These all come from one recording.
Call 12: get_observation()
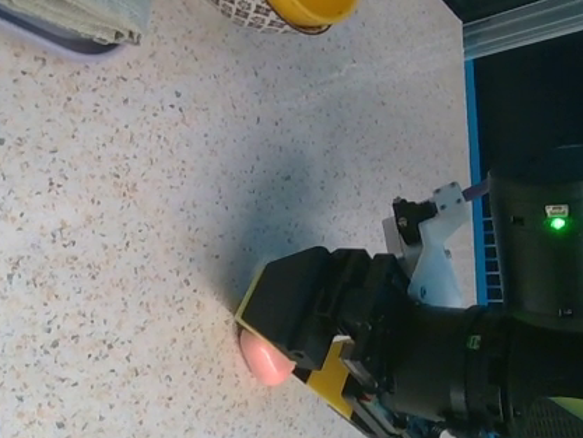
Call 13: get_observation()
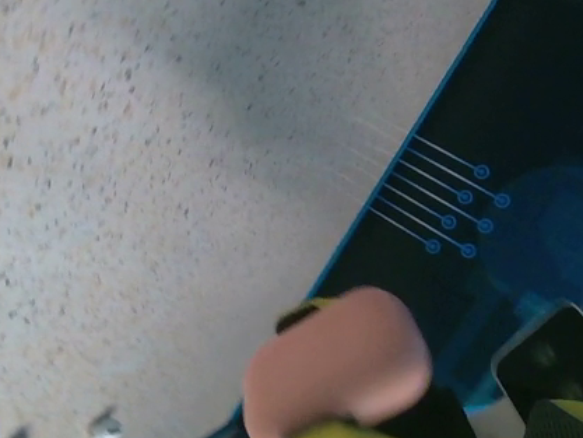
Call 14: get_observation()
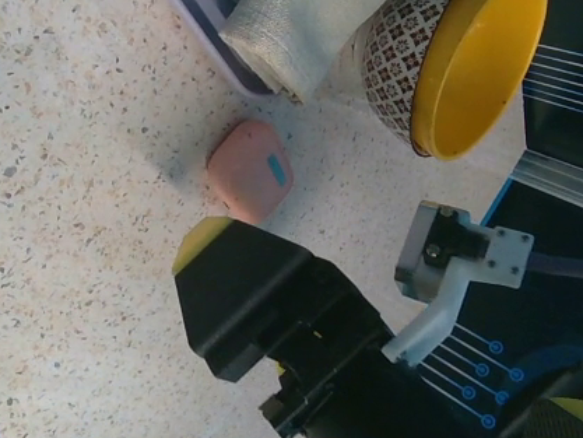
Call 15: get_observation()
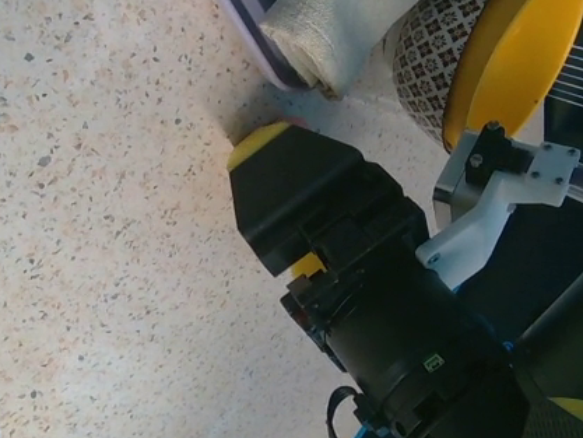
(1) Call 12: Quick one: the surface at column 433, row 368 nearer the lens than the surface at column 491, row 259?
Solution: Yep.
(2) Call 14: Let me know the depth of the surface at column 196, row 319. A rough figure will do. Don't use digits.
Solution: Two hundred seventeen millimetres.
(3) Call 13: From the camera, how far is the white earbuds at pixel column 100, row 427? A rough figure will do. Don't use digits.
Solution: Three hundred fifty-five millimetres.
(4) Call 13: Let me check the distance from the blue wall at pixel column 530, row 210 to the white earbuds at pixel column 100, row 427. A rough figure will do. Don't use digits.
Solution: Five hundred forty-eight millimetres.
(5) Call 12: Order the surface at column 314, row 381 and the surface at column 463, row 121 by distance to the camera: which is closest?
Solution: The surface at column 314, row 381.
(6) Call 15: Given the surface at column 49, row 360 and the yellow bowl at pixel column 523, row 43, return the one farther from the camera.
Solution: The yellow bowl at pixel column 523, row 43.
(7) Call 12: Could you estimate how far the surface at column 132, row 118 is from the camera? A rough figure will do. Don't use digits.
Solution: Two hundred seventy-seven millimetres.
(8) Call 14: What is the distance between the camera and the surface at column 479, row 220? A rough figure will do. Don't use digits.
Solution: Seven hundred sixty millimetres.
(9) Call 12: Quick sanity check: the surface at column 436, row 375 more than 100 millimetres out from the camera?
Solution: Yep.
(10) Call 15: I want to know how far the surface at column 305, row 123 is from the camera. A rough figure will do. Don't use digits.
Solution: Three hundred twelve millimetres.
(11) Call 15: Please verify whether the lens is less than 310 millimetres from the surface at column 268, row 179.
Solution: Yep.
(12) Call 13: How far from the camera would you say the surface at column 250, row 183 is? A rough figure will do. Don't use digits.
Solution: Three hundred fifty-nine millimetres.
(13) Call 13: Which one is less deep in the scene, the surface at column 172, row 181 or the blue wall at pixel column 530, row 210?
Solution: The surface at column 172, row 181.
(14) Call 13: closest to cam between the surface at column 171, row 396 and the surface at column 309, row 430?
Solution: The surface at column 309, row 430.
